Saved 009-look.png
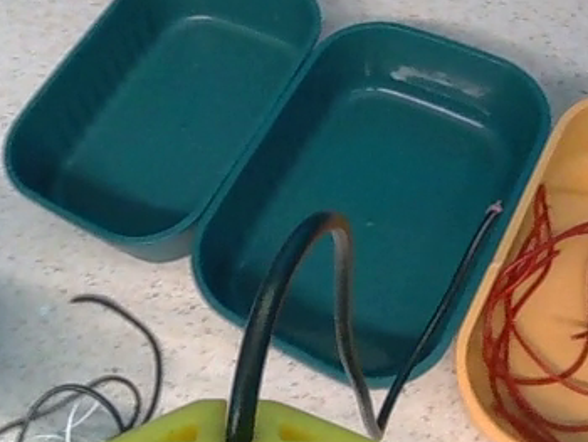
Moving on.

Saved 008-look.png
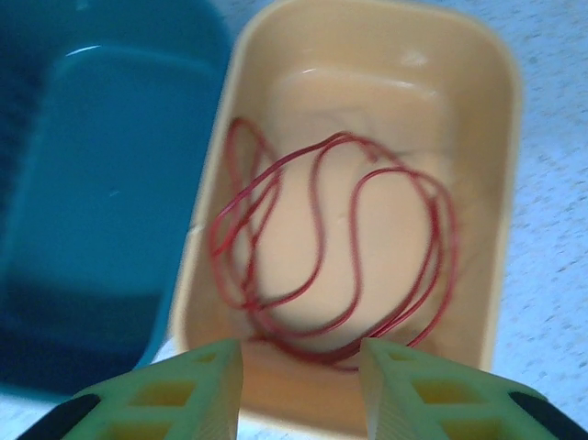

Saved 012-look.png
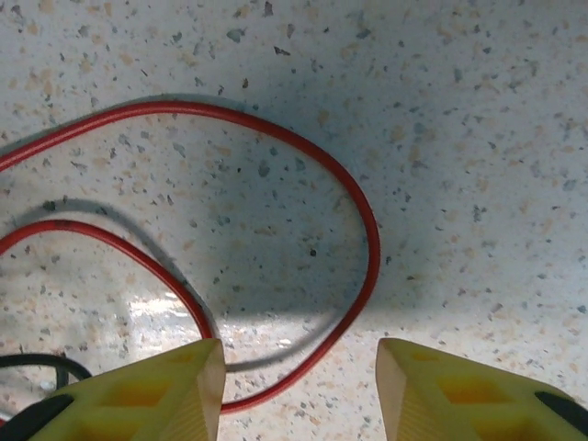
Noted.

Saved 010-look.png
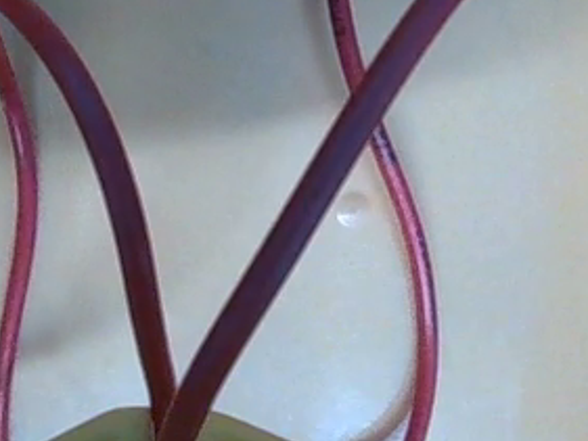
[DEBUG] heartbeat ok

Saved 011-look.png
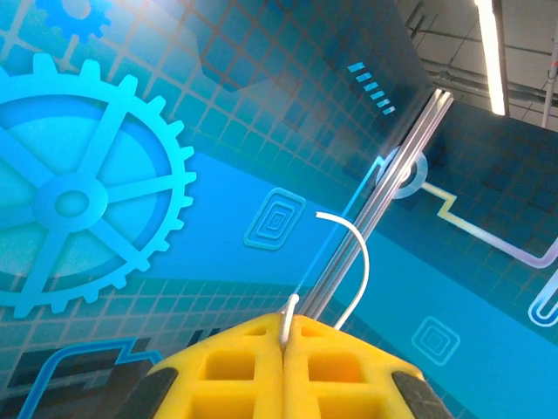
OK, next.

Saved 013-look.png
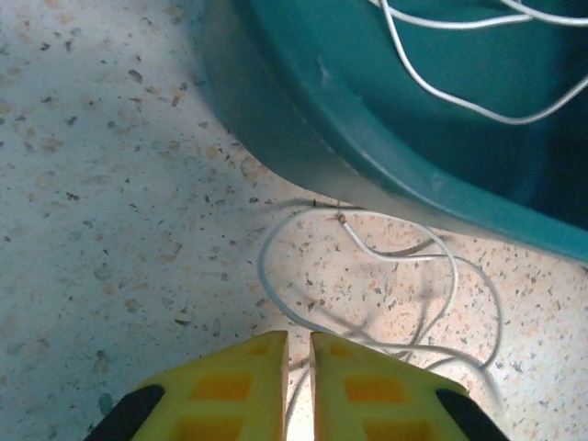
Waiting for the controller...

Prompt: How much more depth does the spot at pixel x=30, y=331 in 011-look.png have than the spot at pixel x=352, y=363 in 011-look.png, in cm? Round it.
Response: 32 centimeters.

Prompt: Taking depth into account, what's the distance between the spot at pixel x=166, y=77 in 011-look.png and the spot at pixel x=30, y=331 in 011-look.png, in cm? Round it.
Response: 33 centimeters.

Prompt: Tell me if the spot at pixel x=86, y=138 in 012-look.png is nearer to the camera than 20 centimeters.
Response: Yes.

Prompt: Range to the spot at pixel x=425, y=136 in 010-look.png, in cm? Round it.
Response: 14 centimeters.

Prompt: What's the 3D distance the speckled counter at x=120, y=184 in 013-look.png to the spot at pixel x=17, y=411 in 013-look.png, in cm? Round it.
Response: 6 centimeters.

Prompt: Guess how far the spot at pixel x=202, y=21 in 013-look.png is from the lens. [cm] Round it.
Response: 10 centimeters.

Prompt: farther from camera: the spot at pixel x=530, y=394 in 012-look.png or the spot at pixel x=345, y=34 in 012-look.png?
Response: The spot at pixel x=345, y=34 in 012-look.png.

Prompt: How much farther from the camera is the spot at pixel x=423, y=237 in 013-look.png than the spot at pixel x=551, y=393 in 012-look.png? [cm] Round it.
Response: 7 centimeters.

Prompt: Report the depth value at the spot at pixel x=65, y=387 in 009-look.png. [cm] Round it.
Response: 44 centimeters.

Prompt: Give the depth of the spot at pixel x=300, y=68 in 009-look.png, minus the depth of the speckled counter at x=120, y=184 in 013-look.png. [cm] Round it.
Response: 37 centimeters.

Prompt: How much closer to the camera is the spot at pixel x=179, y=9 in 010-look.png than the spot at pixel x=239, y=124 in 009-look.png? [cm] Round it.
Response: 39 centimeters.

